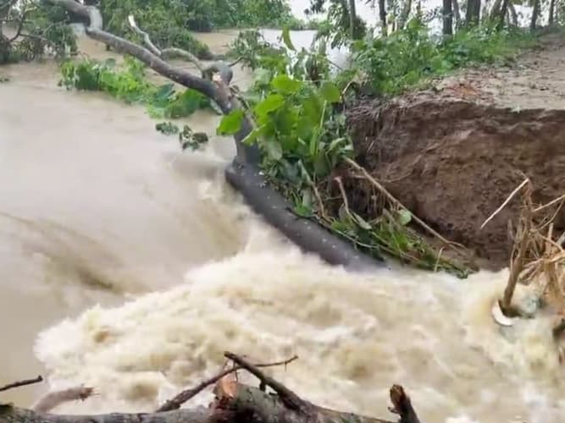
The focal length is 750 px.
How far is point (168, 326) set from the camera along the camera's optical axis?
434 cm

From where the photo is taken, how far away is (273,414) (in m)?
1.72

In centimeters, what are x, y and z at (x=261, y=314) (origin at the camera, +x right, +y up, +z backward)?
(-13, -63, -462)

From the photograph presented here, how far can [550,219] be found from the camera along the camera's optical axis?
4.71 meters

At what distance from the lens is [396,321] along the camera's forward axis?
4.63 meters

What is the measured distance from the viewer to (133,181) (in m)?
6.79

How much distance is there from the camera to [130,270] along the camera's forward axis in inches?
203

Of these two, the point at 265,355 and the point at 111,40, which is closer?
the point at 265,355

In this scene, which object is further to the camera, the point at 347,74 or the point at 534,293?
the point at 347,74

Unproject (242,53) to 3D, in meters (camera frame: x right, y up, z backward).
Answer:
(-0.55, 2.19, -10.38)

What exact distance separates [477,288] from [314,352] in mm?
1305

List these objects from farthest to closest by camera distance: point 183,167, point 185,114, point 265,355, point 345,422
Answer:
1. point 185,114
2. point 183,167
3. point 265,355
4. point 345,422

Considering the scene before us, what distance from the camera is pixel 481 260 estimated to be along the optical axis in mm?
5442

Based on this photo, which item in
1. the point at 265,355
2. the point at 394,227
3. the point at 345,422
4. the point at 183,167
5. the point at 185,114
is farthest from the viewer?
the point at 185,114

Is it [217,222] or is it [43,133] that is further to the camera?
[43,133]

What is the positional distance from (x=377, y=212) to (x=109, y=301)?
2.23 metres

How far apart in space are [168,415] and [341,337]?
2.78 metres

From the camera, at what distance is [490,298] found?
468cm

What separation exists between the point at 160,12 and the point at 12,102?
3785 mm

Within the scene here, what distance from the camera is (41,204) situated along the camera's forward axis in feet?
19.8

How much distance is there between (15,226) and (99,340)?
1779 mm

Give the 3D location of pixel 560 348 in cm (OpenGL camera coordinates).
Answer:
(148, -73, -413)

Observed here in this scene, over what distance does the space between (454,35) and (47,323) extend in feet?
19.6
